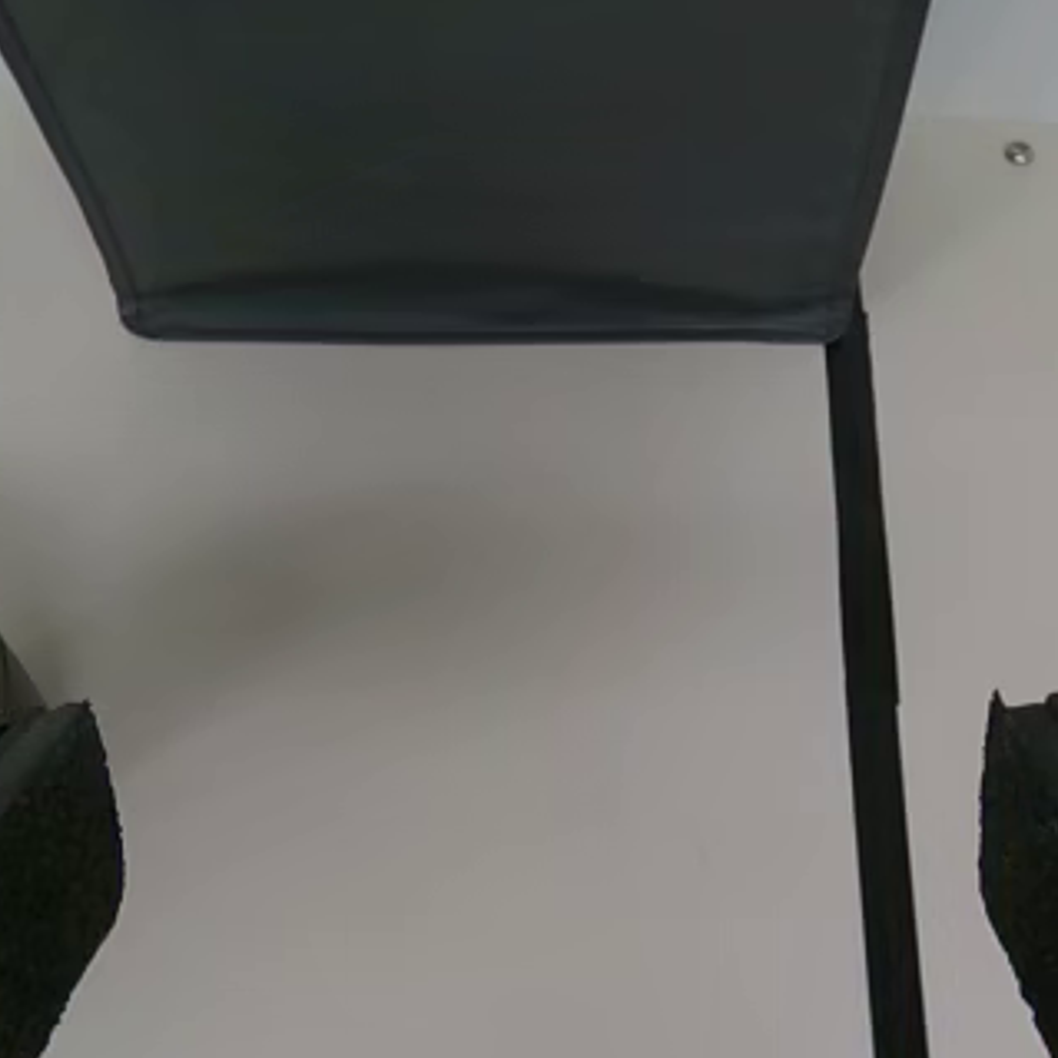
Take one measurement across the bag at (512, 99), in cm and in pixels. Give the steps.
Actual span ≈ 29.0 cm
Edges: (28, 99), (903, 99)
Span in the image = 903 - 28 = 875 px
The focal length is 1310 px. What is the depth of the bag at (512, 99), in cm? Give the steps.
Distance = focal length × actual span / span in the image = 1310 × 29.0 / 875 = 43.4 cm
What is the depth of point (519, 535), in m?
0.495
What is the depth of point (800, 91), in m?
0.425
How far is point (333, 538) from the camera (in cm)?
49.1
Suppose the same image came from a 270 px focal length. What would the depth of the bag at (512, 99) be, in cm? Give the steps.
Distance = focal length × actual span / span in the image = 270 × 29.0 / 875 = 8.9 cm
